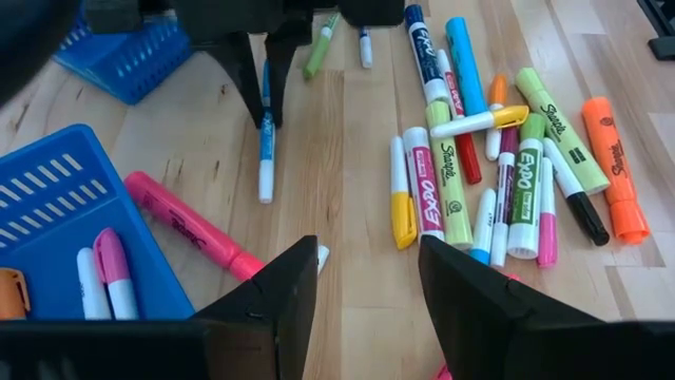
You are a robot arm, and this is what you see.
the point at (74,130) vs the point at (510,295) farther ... the point at (74,130)
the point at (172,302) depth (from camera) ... 0.21 m
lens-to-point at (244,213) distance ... 0.24 m
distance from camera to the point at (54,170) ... 0.20 m
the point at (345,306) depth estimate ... 0.21 m
